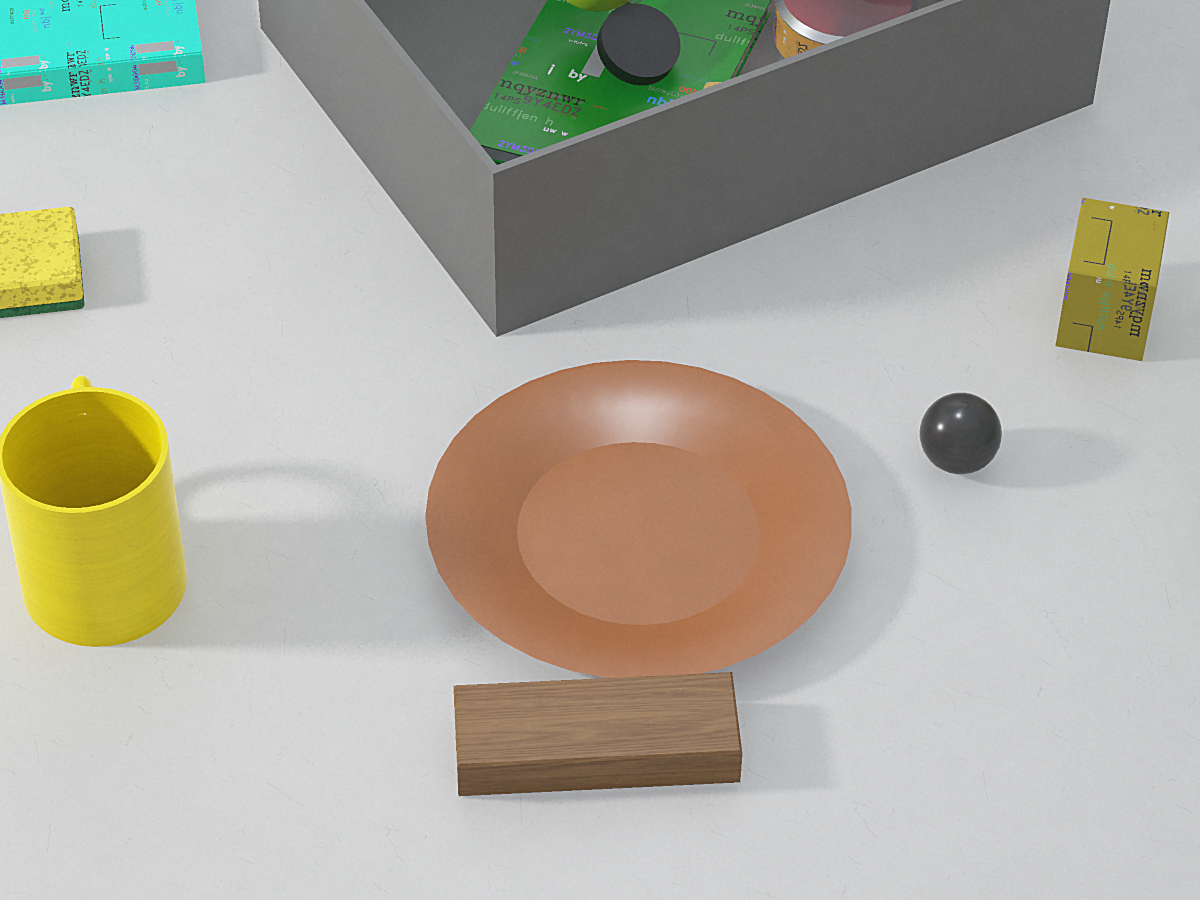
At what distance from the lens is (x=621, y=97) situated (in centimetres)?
178.9

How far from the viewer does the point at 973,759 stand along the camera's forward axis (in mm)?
1483

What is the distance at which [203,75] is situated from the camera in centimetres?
181.1

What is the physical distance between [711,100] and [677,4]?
227 millimetres

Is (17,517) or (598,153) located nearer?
(17,517)

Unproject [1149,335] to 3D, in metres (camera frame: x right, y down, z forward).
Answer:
(0.301, -0.063, 1.681)

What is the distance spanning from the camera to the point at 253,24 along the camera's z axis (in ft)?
6.078

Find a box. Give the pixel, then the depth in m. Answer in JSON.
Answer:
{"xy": [1112, 279], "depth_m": 1.628}

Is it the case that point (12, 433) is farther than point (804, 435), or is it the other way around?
point (804, 435)

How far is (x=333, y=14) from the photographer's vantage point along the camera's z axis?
1720 mm

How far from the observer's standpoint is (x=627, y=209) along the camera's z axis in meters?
1.660

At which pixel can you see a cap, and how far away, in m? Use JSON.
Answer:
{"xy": [638, 44], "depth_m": 1.791}

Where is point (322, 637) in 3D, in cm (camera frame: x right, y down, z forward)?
(-13.9, 9.4, 153.0)

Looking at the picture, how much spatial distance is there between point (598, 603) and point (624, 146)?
0.252m

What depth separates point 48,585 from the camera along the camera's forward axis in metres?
1.497

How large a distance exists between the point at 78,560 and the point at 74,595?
0.027 metres

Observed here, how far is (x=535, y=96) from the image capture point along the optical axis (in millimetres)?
1789

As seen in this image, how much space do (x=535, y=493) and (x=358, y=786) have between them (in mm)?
203

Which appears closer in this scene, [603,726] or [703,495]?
[603,726]
